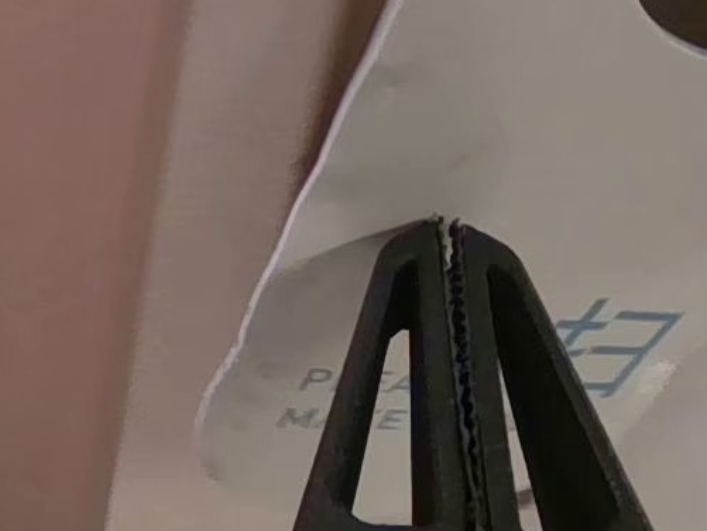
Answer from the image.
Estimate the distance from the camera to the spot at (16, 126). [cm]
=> 36.3 cm
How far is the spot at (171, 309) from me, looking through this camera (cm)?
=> 23.3 cm
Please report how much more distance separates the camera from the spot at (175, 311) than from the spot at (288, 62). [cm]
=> 3.6 cm
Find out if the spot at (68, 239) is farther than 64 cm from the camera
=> no
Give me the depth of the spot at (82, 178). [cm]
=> 36.3 cm
